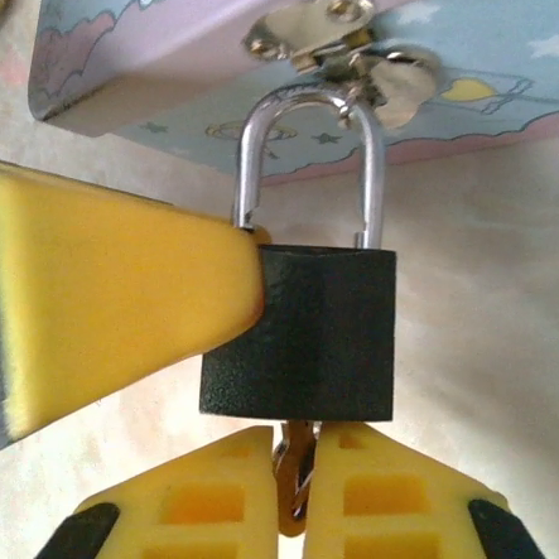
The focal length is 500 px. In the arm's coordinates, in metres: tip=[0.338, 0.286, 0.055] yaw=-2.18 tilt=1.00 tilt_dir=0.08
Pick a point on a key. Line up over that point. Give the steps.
Key: pixel (293, 481)
Where the gripper would land: (283, 449)
Offset right in the image ≈ 0.016 m
Offset up in the image ≈ -0.002 m
Image right, in the arm's axes = (cos(yaw), sin(yaw)) = (cos(-2.18), sin(-2.18)) = (-0.572, -0.820)
Image up, in the arm's axes = (-sin(yaw), cos(yaw)) = (0.820, -0.572)
Move = offset right × image right + offset up × image up = 0.016 × (-0.572, -0.820) + (-0.002) × (0.820, -0.572) = (-0.011, -0.012) m
New position = tip + move = (0.338, 0.286) + (-0.011, -0.012) = (0.327, 0.274) m
Length of the move = √((-0.011)² + (-0.012)²) = 0.016 m
Lined up before the move (within 0.02 m)? 0.016 < 0.02, so yes
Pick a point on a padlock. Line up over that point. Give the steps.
Padlock: pixel (305, 332)
Where the gripper would land: (283, 449)
Offset right in the image ≈ 0.015 m
Offset up in the image ≈ 0.020 m
Image right, in the arm's axes = (cos(yaw), sin(yaw)) = (cos(-2.18), sin(-2.18)) = (-0.572, -0.820)
Image up, in the arm's axes = (-sin(yaw), cos(yaw)) = (0.820, -0.572)
Move = offset right × image right + offset up × image up = 0.015 × (-0.572, -0.820) + 0.020 × (0.820, -0.572) = (0.008, -0.024) m
New position = tip + move = (0.338, 0.286) + (0.008, -0.024) = (0.346, 0.262) m
Length of the move = √(0.008² + (-0.024)²) = 0.025 m
Lined up before the move (within 0.02 m)? 0.025 ≥ 0.02, so no
